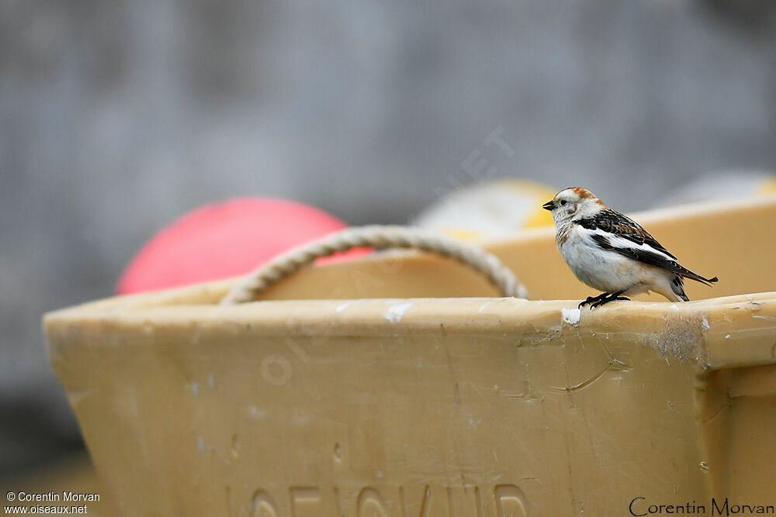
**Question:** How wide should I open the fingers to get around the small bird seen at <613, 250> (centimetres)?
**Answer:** Approximately 6.8 centimetres.

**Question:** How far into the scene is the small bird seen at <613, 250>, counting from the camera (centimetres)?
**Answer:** Approximately 77.3 centimetres.

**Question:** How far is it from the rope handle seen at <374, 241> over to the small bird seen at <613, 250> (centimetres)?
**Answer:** Approximately 35.8 centimetres.

